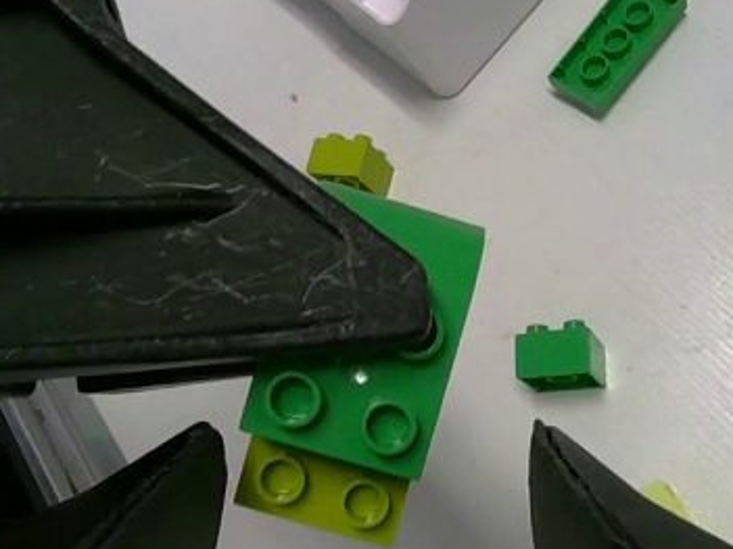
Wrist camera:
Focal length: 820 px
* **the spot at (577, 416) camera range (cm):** 34.9
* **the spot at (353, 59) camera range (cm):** 47.6
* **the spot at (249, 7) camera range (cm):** 52.8
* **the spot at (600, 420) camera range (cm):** 34.4
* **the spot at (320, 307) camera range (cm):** 12.3
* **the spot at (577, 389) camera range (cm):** 35.3
